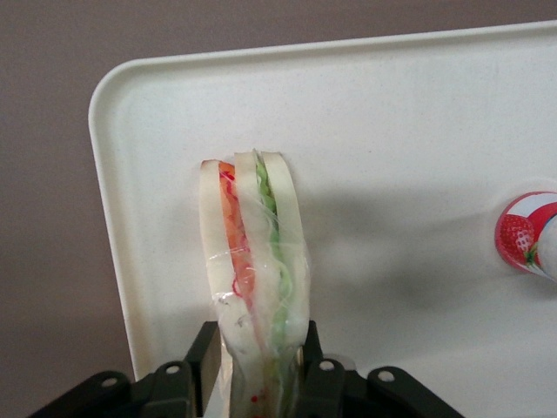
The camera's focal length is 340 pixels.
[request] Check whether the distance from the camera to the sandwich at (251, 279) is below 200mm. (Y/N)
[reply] Y
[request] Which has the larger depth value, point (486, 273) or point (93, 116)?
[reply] point (486, 273)
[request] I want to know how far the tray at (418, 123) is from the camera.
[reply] roughly 195mm
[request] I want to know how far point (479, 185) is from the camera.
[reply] roughly 202mm
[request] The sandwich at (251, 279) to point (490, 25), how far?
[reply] roughly 191mm
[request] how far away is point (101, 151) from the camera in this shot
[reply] roughly 189mm
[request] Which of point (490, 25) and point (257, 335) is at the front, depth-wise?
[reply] point (257, 335)
